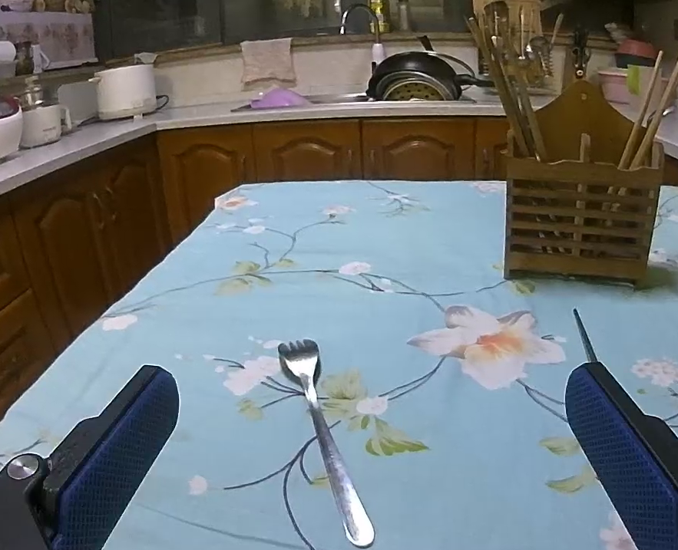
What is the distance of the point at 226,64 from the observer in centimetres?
188.9

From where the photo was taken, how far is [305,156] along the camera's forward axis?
146.6 centimetres

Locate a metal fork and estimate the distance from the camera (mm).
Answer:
(325, 437), 264 mm

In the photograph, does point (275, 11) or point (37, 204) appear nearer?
point (37, 204)

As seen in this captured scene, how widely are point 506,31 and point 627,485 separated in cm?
178.2

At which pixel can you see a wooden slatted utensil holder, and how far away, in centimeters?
[583,207], 37.6 centimeters

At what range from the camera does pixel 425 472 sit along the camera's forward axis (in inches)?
9.19

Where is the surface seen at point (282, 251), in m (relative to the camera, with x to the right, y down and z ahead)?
(-0.062, -0.025, 0.516)

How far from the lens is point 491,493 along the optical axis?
0.703 feet

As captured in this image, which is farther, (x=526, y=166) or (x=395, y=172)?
(x=395, y=172)

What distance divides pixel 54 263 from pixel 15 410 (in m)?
0.903

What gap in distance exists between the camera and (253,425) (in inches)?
10.78

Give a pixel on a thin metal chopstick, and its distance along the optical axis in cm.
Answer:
[583, 334], 32.9 cm

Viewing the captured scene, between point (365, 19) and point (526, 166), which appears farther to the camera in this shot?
point (365, 19)

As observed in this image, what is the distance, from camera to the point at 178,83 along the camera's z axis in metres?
1.943

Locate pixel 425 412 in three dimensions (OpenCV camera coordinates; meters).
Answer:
(0.051, 0.084, 0.276)

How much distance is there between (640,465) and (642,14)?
7.614ft

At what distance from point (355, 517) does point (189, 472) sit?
0.309 ft

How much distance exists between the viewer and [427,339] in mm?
347

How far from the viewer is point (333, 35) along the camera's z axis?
1756mm
